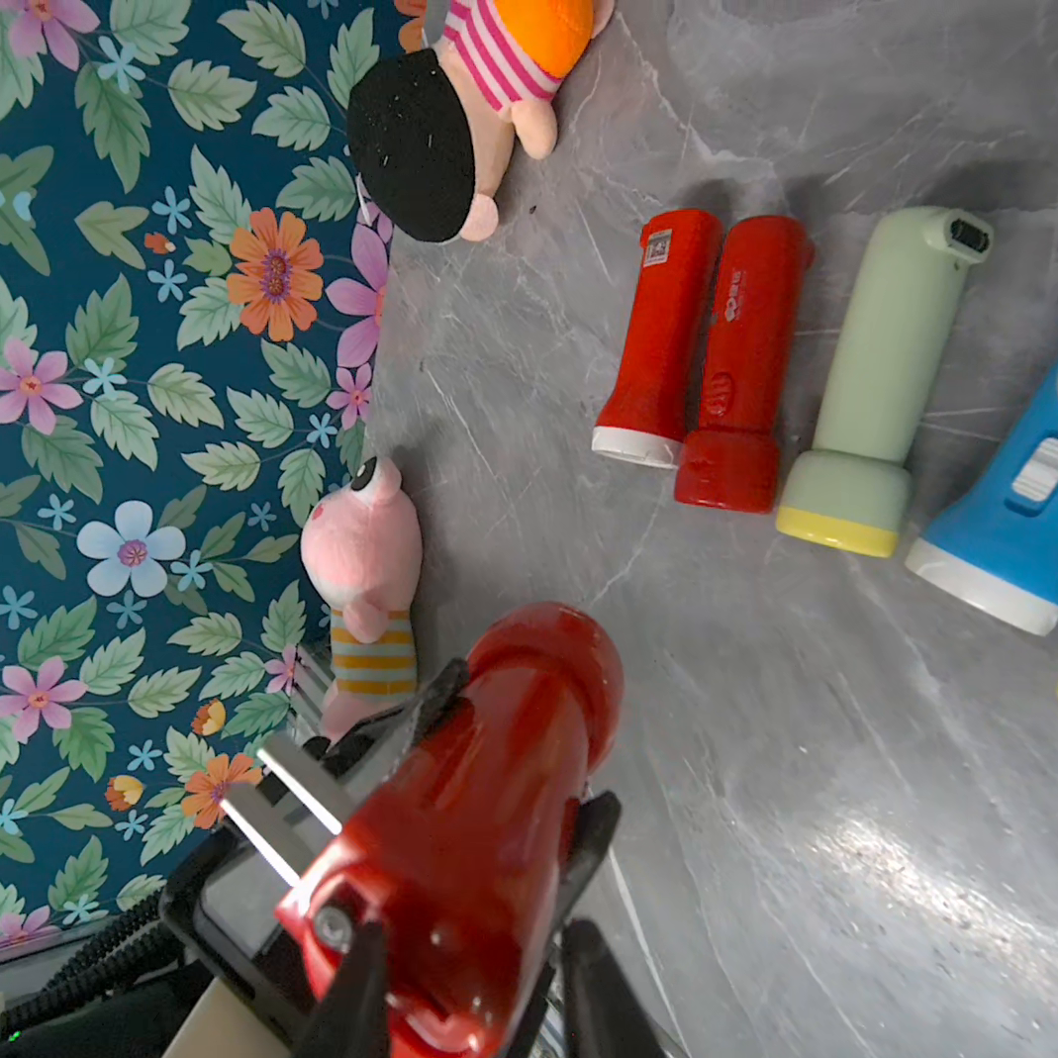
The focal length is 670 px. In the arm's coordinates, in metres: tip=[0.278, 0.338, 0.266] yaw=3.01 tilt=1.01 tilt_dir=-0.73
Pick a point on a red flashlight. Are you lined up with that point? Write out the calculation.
Red flashlight: pixel (729, 463)
Spot straight below the gripper: (464, 958)
Offset right in the picture ≈ -0.086 m, ignoring height (the point only appears right of the landing spot because of the viewpoint)
Offset up in the picture ≈ 0.106 m
Picture right, in the arm's axes = (cos(yaw), sin(yaw)) = (cos(3.01), sin(3.01)) = (-0.991, 0.131)
Picture up, in the arm's axes = (-sin(yaw), cos(yaw)) = (-0.131, -0.991)
Move = offset right · picture right + offset up · picture up = -0.086 · (-0.991, 0.131) + 0.106 · (-0.131, -0.991) = (0.071, -0.116) m
New position = tip + move = (0.278, 0.338) + (0.071, -0.116) = (0.349, 0.222) m
Length of the move = √(0.071² + (-0.116)²) = 0.136 m
Lined up (within 0.02 m)? 0.136 ≥ 0.02, so no
